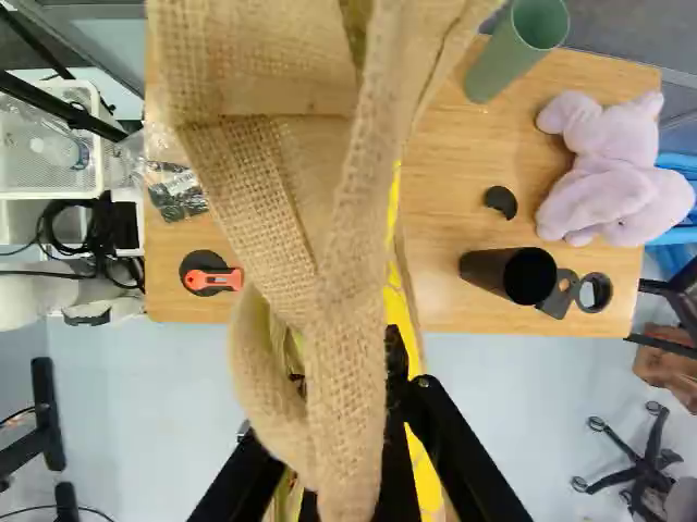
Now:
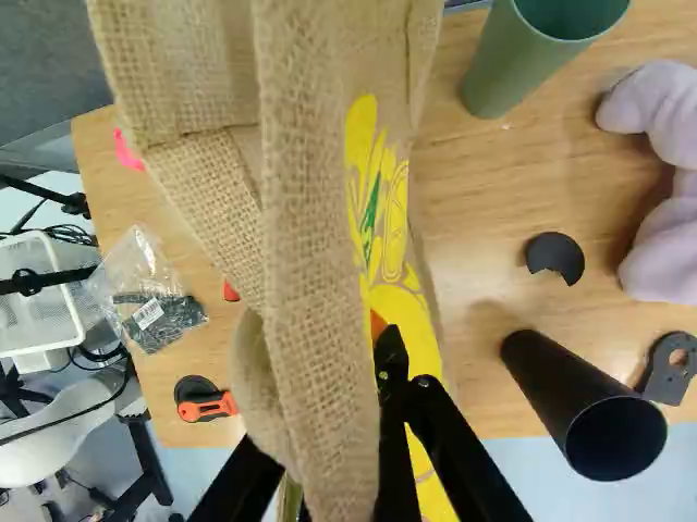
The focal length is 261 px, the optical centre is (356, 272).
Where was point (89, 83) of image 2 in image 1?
out of view
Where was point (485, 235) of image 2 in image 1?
[461, 179]
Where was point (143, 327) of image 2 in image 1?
[172, 193]
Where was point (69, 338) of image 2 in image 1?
[82, 190]
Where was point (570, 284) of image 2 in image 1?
[507, 219]
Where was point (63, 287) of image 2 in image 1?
[96, 140]
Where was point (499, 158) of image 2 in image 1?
[478, 130]
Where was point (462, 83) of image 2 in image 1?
[466, 78]
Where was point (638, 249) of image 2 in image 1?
[548, 198]
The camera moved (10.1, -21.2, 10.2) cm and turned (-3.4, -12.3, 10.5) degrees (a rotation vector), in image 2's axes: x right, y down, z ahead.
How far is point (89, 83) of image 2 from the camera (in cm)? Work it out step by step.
Match in image 1: out of view, so can't triangulate
Depth ≈ 37.6 cm
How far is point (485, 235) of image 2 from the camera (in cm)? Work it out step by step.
Match in image 1: (461, 179)
Lens distortion: small
Without the rotation = (461, 179) rotated by (3.4, 12.3, -10.5) degrees = (513, 123)
Disparity in y = 123 - 235 = -112 px
Pixels from centre = 123 - 272 = -149 px
Depth = (focal length * move down - pixels from centre * move ahead) / disparity = (261 * (-21.2) - (-149) * 10.2) / (-112) = (-5533.2 - (-1519.8)) / (-112) = -4013.4 / (-112) = 35.8 cm
